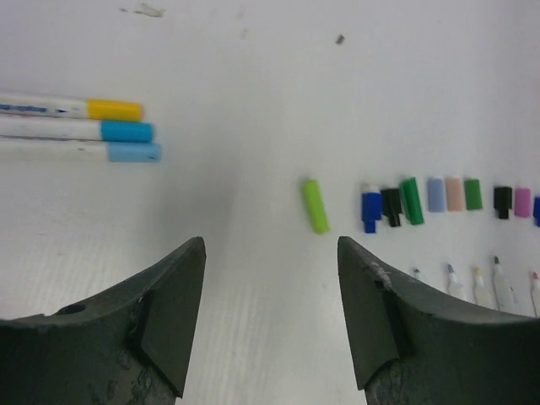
### How far does the camera sit from the light green pen cap near <315, 207>? Report lengths in m. Round it. Format: JSON
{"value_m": 0.25}

### How much distance separates the camera from the surface at <395, 256>? Report lengths in m. Round it. Format: JSON
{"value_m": 0.28}

### From where the camera sits, does the surface at <156, 234> lie nearer than the surface at <279, 89>? Format: JSON
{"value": true}

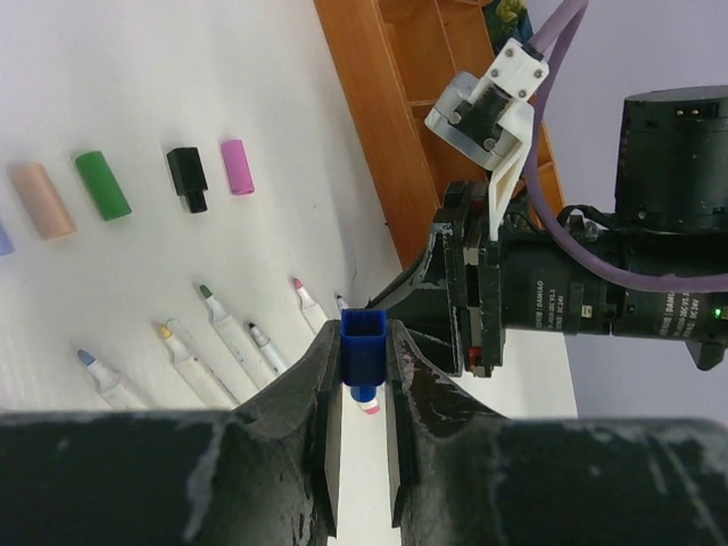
### How far does the camera sit from the pink cap near <237, 167>? Report lengths in m. Round it. Format: JSON
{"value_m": 0.25}

### How much distance separates the camera from the blue cap near <364, 347>? Report lengths in m. Round it. Format: JSON
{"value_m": 0.13}

### From where the camera sits, does the surface at <648, 39> lie nearer than the surface at <234, 284>? Format: JSON
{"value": false}

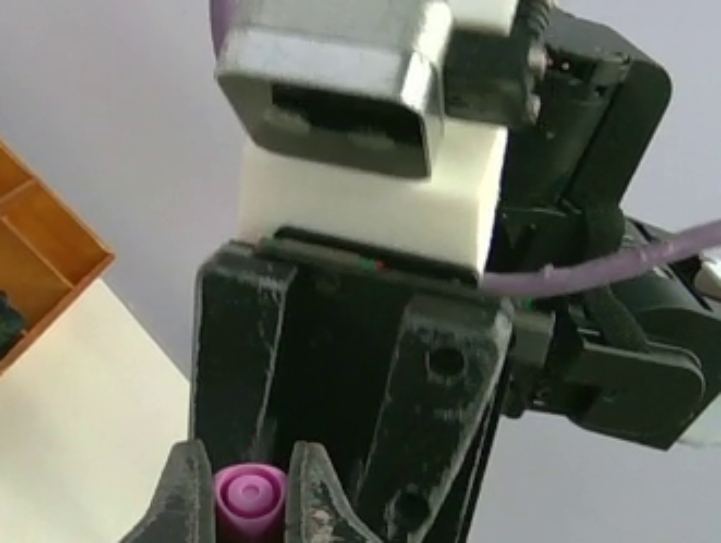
### How far does the camera sit from the purple pen cap near <251, 498>? Report lengths in m. Round it. Format: JSON
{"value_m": 0.12}

### How much distance separates the camera from the surface at <641, 29>? Report lengths in m. Round it. Format: JSON
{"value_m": 0.71}

### From where the camera sits, does the surface at <99, 251> lie nearer than the surface at <286, 441>? Format: JSON
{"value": false}

